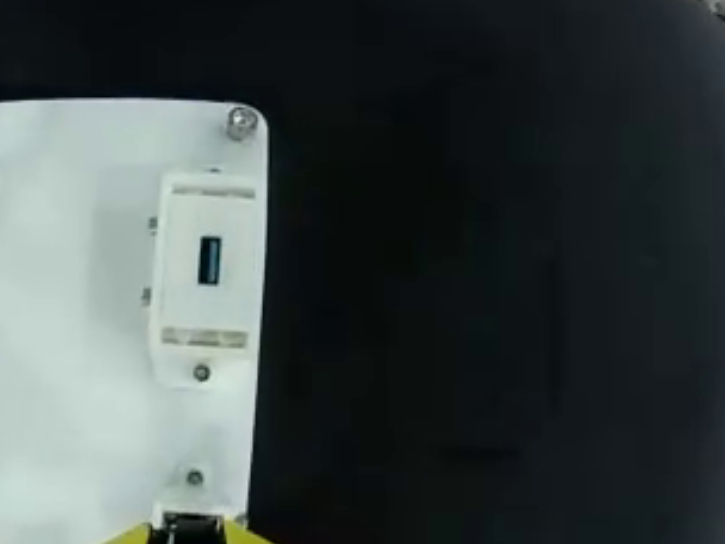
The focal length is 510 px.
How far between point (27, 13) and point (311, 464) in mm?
197

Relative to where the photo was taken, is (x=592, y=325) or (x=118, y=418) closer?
(x=118, y=418)

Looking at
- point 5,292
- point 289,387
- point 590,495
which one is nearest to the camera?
point 5,292

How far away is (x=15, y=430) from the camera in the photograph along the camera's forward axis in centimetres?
11.6

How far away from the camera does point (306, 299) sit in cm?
16.1

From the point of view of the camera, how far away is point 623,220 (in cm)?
21.5

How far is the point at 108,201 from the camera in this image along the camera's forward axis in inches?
5.37

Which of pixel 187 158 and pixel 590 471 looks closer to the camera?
pixel 187 158

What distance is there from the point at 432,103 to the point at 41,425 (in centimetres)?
17.6

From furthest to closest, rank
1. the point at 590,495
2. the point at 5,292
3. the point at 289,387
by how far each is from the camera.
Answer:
the point at 590,495, the point at 289,387, the point at 5,292

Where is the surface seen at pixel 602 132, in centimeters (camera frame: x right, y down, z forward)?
(12.0, -6.9, 21.9)

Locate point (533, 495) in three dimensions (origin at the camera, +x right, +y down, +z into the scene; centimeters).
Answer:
(7.3, 8.3, 18.0)

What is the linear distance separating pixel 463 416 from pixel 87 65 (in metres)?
0.18

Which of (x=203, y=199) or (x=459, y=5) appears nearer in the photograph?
(x=203, y=199)

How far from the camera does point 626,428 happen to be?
0.20 m

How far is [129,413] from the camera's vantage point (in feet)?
0.42

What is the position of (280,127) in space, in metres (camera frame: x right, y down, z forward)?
(-0.026, -0.049, 0.166)

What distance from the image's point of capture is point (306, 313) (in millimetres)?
160

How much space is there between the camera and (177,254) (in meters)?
0.12

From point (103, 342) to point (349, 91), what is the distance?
12.1cm

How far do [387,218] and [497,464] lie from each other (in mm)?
97

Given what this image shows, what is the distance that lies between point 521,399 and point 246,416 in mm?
104

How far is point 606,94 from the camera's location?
225 mm
